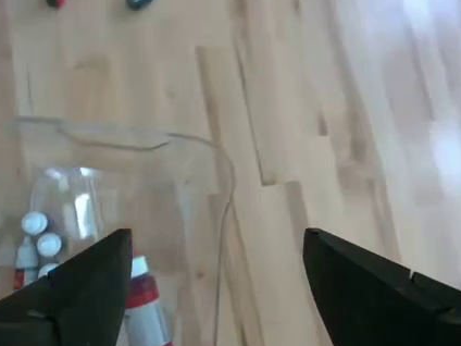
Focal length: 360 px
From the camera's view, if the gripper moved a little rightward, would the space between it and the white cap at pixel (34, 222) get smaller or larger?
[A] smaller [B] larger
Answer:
[B]
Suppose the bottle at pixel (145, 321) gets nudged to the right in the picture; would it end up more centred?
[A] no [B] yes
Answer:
[B]
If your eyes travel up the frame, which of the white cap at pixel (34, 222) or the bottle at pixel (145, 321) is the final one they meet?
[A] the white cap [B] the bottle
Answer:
[A]
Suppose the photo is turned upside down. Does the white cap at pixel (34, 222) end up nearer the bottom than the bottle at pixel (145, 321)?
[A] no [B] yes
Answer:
[B]
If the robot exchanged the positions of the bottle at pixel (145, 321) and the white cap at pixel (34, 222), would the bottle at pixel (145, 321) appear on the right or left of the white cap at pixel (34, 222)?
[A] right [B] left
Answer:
[B]
